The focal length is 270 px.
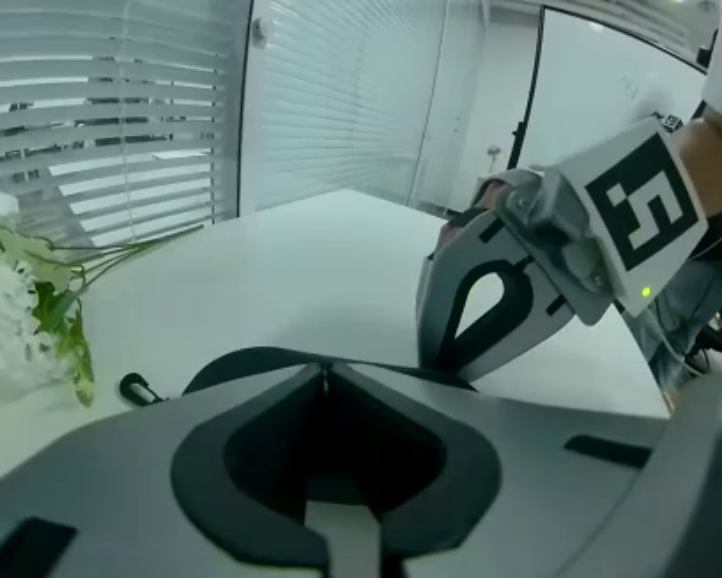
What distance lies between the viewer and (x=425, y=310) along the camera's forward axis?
0.161 m

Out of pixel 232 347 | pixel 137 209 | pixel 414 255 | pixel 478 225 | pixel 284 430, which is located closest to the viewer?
pixel 284 430

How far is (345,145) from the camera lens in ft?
1.926

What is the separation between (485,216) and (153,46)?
0.355 metres

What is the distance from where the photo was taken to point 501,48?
82.62 inches

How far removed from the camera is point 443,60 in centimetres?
98.5

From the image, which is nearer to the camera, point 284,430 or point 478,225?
point 284,430

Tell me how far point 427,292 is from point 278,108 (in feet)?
1.275

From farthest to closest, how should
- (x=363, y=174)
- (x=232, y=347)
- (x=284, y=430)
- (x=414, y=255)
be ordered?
(x=363, y=174), (x=414, y=255), (x=232, y=347), (x=284, y=430)

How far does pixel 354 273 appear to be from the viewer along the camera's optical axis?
29.6 cm

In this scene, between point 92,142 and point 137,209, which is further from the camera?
point 137,209

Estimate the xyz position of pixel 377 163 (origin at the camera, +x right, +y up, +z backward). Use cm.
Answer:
(6.1, 40.1, -79.8)

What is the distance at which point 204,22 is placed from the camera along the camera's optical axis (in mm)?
184

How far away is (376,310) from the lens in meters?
0.251

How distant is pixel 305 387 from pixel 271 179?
0.417 meters

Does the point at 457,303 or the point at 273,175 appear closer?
the point at 457,303

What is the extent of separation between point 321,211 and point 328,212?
0.042 feet

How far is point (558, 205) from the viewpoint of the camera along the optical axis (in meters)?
0.110

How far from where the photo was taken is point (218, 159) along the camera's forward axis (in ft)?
0.975

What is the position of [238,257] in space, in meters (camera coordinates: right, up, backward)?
(-0.131, 0.032, -0.266)

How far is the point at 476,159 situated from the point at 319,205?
108.69 inches

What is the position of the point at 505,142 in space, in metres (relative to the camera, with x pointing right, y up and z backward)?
(1.553, 1.462, -2.386)

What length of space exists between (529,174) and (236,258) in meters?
0.266
